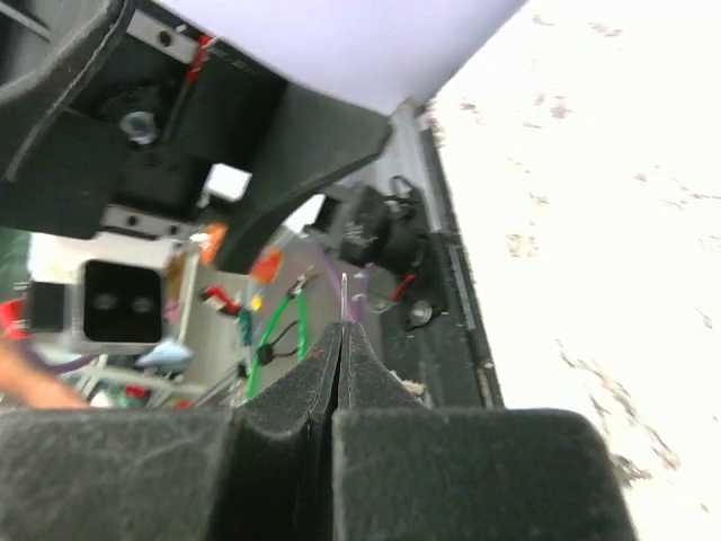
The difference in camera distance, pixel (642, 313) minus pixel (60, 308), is 129 mm.
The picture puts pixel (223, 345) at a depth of 2264 mm.
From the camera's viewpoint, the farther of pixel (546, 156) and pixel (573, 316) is pixel (546, 156).
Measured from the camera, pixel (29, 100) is 117 mm away.
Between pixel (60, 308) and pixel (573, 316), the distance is 364 mm.
